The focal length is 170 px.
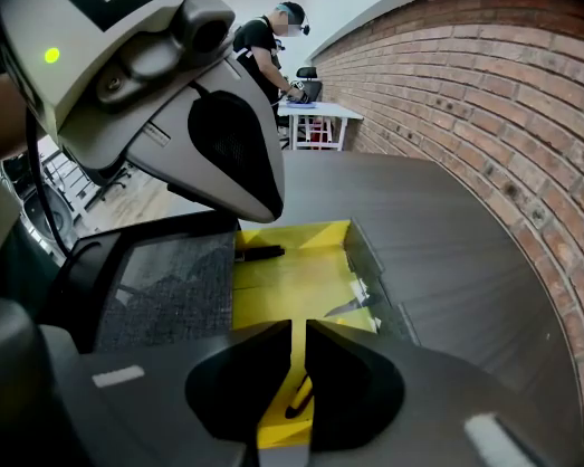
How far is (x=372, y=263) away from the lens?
0.523ft

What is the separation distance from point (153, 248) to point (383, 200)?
0.368 meters

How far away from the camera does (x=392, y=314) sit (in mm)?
126

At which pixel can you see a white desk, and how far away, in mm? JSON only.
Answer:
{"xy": [321, 113], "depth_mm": 970}

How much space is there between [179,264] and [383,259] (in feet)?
0.794

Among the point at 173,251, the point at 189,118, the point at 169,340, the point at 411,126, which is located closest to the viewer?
the point at 189,118

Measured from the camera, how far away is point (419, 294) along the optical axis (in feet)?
0.569

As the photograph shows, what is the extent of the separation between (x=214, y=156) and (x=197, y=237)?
107 millimetres

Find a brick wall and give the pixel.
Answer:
(505,125)

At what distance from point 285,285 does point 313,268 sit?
40 mm

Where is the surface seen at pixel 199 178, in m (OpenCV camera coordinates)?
(-0.049, -0.029, 0.082)

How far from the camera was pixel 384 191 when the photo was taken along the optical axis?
0.326 m

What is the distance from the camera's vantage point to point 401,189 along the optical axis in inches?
13.20

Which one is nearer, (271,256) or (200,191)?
(200,191)

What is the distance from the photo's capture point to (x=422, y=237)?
23.8 cm

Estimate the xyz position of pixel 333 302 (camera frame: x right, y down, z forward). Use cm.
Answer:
(4.5, 7.5, 17.3)

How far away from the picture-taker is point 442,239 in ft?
0.761

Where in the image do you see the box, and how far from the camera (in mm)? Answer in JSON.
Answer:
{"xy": [293, 283], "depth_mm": 191}

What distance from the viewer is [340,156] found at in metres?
0.443

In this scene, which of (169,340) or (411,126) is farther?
(411,126)
